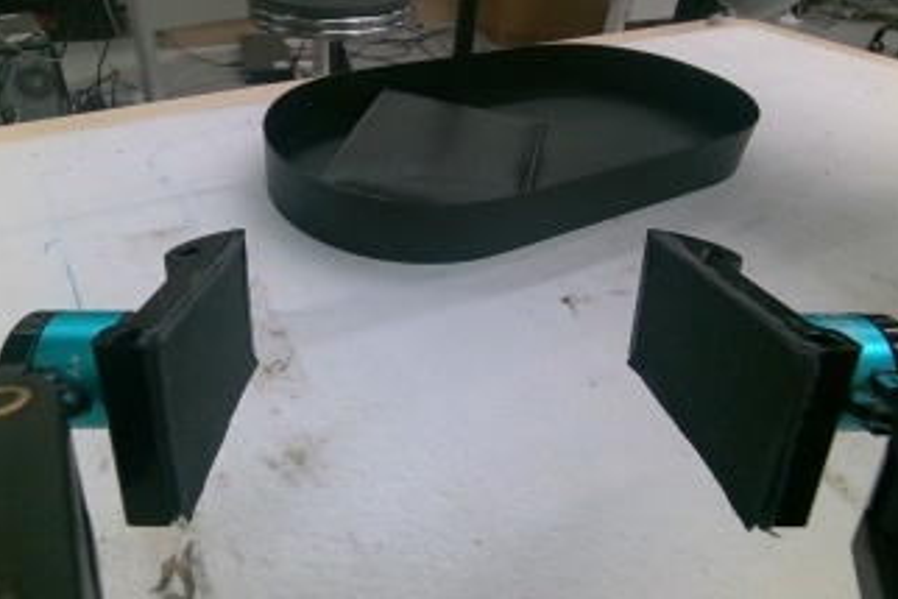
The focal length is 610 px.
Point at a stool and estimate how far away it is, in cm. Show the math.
Location: (327, 6)
Edges: (257, 23), (408, 23)
Apparent size = 408 - 257 = 151 px
True size ≈ 27.9 cm
Depth = focal length × true size / apparent size = 610 × 27.9 / 151 = 112.7 cm
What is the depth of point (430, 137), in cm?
32.9
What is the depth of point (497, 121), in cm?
34.8
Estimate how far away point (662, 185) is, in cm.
30.3
